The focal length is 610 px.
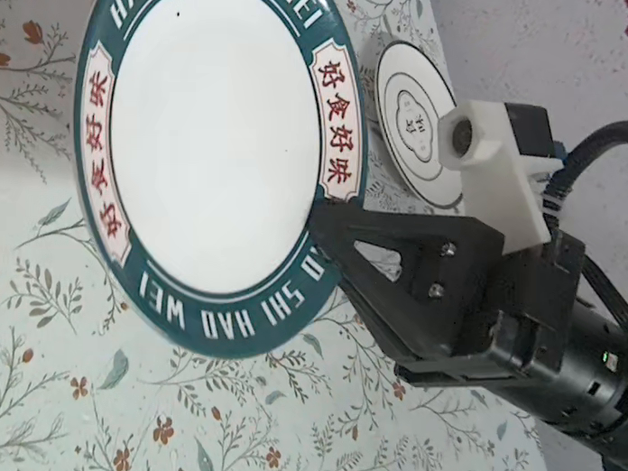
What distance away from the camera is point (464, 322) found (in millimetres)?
312

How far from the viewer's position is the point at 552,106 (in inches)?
34.09

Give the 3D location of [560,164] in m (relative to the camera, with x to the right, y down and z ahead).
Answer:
(0.119, -0.036, 0.364)

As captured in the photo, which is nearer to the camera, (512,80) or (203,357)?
(203,357)

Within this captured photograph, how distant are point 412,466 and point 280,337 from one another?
0.365 metres

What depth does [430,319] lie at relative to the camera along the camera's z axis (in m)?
0.310

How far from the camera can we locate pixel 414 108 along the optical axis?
745mm

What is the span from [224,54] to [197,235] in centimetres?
7.9

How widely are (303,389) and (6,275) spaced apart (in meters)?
0.266

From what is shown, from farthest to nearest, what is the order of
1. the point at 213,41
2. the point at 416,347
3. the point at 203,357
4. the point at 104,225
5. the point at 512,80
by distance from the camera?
the point at 512,80
the point at 203,357
the point at 416,347
the point at 213,41
the point at 104,225

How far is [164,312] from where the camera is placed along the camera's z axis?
0.776 ft

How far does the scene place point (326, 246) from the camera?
316 mm

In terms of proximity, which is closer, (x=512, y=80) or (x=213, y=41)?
(x=213, y=41)

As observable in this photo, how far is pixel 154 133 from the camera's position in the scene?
24.4 cm

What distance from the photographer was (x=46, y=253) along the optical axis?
13.24 inches

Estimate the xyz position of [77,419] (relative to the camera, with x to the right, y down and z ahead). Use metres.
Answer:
(-0.136, 0.101, 0.337)

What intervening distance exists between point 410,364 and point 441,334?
0.038 metres

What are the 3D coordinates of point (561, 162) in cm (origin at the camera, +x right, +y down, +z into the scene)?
(11.9, -3.7, 36.5)

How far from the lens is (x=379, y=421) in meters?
0.579

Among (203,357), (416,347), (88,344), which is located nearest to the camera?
(416,347)

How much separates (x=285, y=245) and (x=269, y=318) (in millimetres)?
36

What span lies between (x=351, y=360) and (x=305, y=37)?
321 mm

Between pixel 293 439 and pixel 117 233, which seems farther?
pixel 293 439
